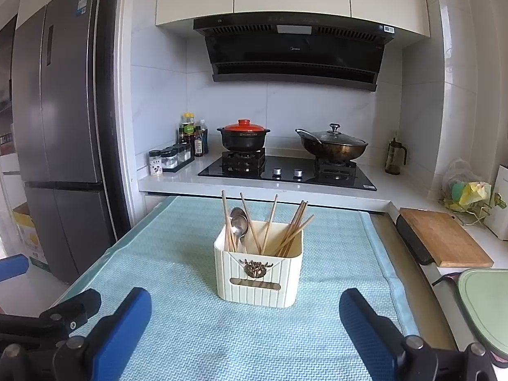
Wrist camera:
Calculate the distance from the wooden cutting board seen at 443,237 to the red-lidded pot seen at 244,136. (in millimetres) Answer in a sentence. The distance from the wooden cutting board seen at 443,237 to the red-lidded pot seen at 244,136 is 901 mm.
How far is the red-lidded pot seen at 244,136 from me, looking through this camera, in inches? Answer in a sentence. The z-distance from the camera to the red-lidded pot seen at 244,136 is 43.6 in.
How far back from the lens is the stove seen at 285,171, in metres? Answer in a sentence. The camera is separated from the stove seen at 285,171 by 1.126 m.
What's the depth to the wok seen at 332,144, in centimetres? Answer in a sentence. The range from the camera to the wok seen at 332,144 is 98.1 cm.
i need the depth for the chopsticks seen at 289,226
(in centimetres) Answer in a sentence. In camera coordinates, the chopsticks seen at 289,226 has a depth of 53.9 cm.
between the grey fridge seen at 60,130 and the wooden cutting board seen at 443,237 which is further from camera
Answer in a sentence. Comparing how far the grey fridge seen at 60,130 and the wooden cutting board seen at 443,237 are from the camera, the farther is the grey fridge.
